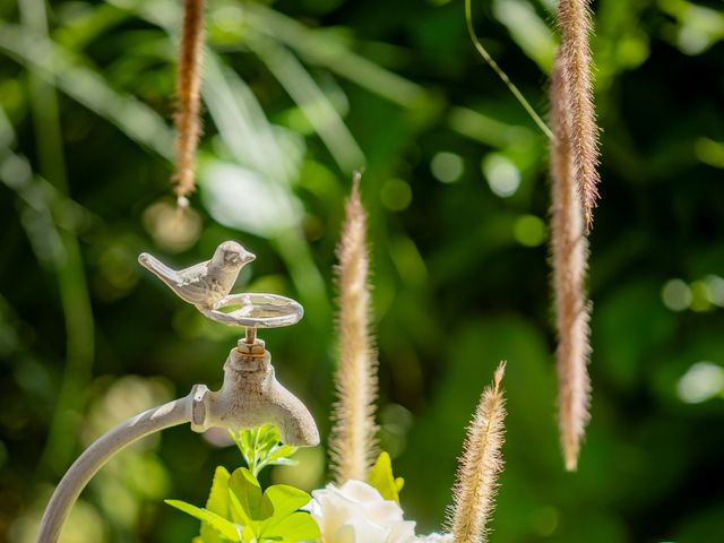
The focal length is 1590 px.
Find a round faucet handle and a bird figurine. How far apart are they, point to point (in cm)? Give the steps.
Round faucet handle: pixel (256, 310), depth ≈ 90.4 cm
Bird figurine: pixel (203, 275), depth ≈ 88.4 cm
Difference in the image plane ≈ 3.5 cm
Depth difference = 90.4 − 88.4 = 2.0 cm
Distance = √(difference in the image plane² + depth difference²) = √(3.5² + 2.0²) = 4.0 cm
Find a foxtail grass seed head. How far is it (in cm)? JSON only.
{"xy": [568, 279], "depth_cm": 96.9}
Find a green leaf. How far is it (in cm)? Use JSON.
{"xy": [208, 519], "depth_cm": 89.6}
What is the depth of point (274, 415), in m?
0.890
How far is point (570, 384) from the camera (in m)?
0.957
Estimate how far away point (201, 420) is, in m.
0.890
